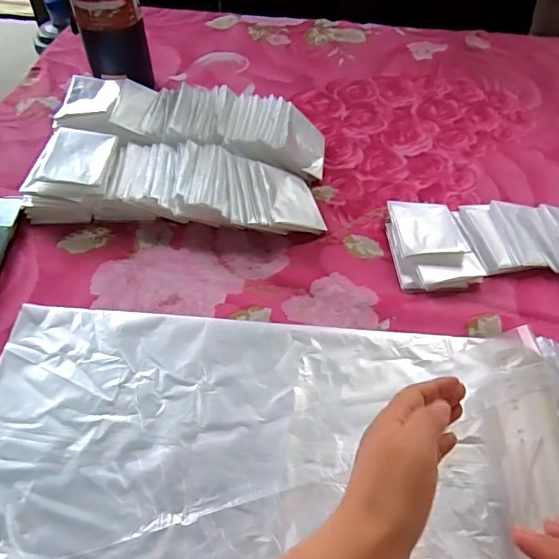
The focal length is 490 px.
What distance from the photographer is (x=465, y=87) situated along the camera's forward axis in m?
0.67

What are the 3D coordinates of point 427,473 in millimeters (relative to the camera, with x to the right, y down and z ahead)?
(77, 101, 254)

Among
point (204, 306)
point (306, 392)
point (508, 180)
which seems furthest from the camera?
point (508, 180)

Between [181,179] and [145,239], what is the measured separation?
0.07 m

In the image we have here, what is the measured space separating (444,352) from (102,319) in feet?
0.98

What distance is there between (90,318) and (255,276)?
6.02 inches

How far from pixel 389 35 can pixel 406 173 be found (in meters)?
0.32

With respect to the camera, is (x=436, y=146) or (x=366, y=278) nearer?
(x=366, y=278)

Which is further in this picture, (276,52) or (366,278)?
(276,52)

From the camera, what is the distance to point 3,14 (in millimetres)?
2027

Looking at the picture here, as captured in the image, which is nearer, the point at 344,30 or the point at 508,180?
the point at 508,180

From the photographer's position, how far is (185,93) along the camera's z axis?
56.4 cm

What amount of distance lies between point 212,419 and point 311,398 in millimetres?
79

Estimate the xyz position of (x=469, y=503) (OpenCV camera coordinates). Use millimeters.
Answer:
(135, 159, 348)

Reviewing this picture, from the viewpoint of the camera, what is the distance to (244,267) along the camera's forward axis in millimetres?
472

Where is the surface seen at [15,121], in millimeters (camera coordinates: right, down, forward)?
(-330, -198, 612)

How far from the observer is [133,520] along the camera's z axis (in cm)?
33.7

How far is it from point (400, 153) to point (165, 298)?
0.33m

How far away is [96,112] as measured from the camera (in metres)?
0.53

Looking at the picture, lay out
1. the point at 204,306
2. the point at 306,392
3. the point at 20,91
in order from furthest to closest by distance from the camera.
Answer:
the point at 20,91 > the point at 204,306 > the point at 306,392

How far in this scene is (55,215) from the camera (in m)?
0.50

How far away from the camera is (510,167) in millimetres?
574

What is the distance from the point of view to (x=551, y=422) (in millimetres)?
350
